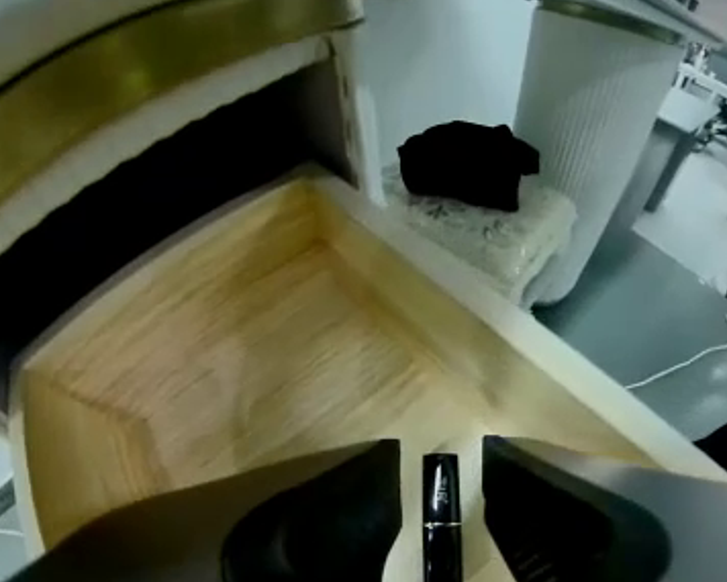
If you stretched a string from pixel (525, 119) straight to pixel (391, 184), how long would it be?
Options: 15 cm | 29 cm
29 cm
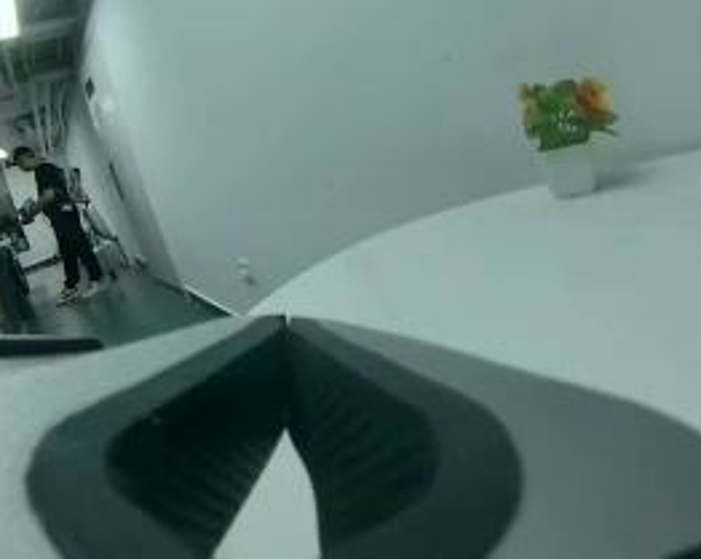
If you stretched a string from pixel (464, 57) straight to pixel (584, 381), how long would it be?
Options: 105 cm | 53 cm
53 cm
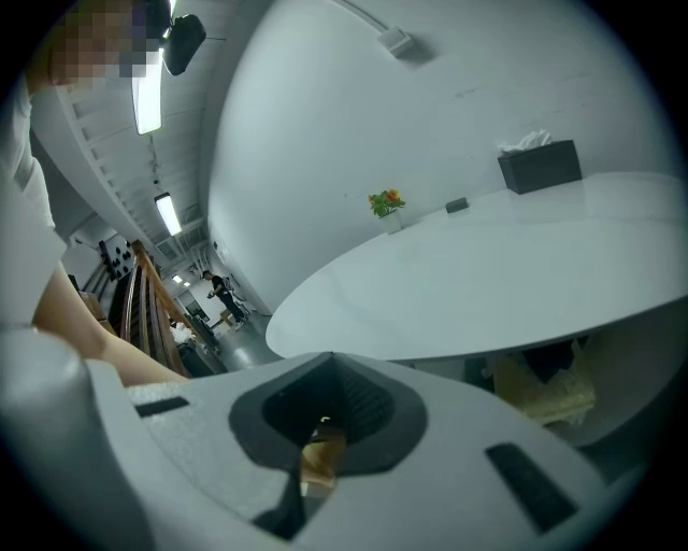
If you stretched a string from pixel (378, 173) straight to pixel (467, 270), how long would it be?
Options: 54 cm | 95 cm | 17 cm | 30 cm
54 cm
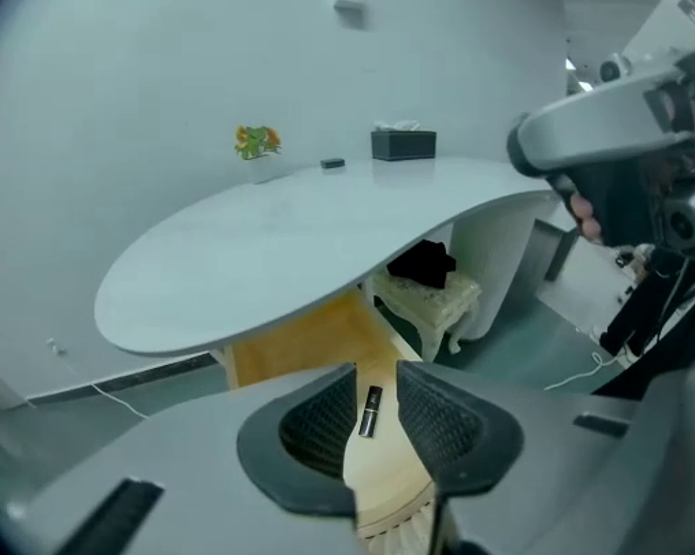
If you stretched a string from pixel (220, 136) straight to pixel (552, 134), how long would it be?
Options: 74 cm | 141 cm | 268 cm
74 cm
